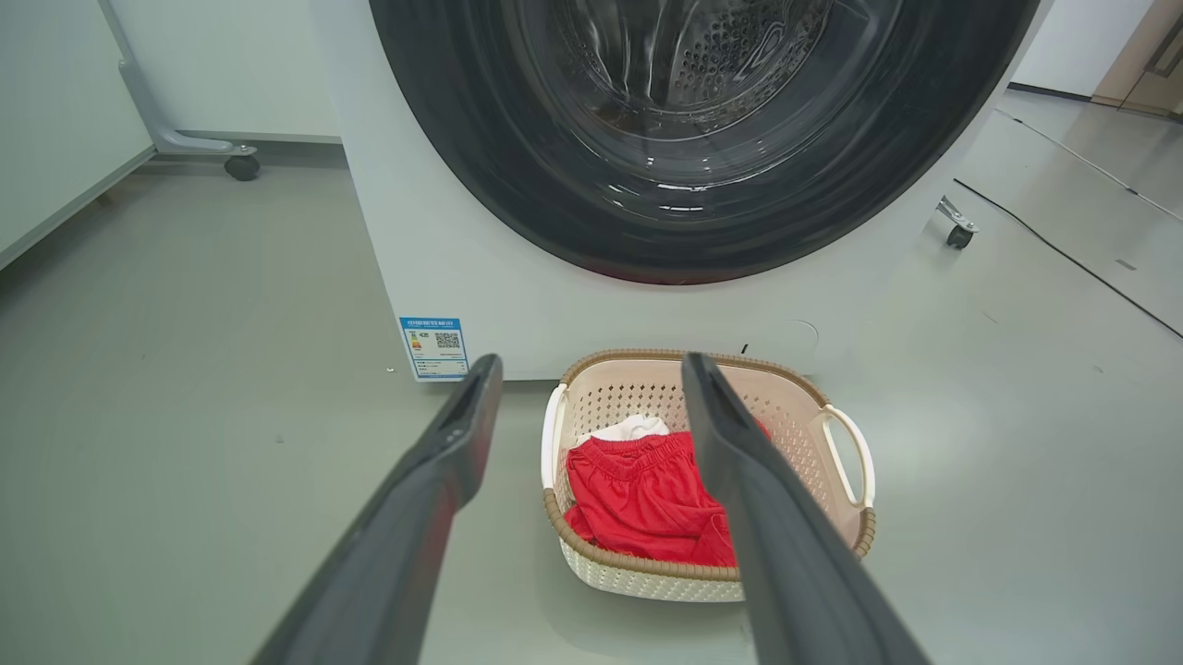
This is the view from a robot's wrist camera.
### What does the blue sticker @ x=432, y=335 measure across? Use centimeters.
7.3 cm

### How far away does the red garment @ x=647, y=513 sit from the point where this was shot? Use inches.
The red garment @ x=647, y=513 sits about 18.3 in away.

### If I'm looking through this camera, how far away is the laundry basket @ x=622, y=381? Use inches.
Maybe 20.3 in.

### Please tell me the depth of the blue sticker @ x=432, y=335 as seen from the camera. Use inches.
Close to 21.4 in.

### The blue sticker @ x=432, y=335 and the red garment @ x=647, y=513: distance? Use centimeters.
I get 32.3 cm.

